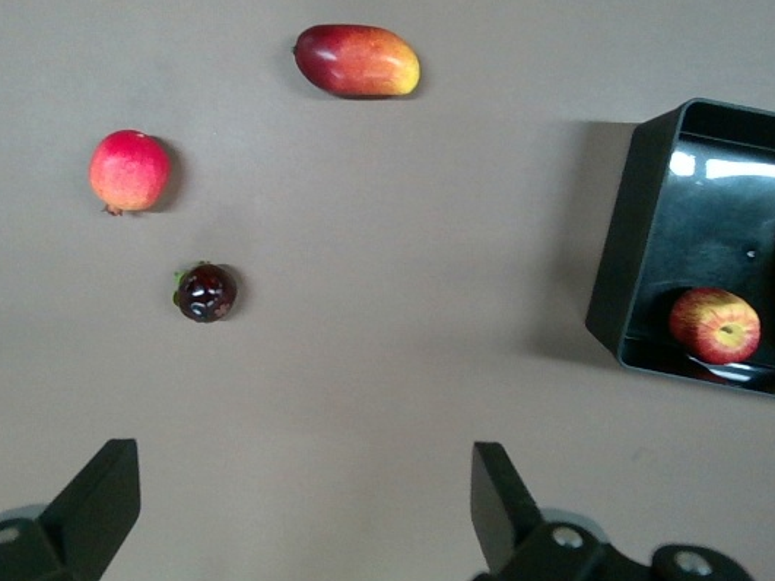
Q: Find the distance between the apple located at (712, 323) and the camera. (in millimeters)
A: 531mm
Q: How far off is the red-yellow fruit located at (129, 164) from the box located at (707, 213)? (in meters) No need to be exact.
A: 0.58m
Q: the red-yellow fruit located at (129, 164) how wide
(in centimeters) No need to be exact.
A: 8cm
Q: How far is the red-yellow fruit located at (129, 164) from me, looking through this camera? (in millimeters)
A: 533mm
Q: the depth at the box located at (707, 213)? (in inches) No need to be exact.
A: 23in
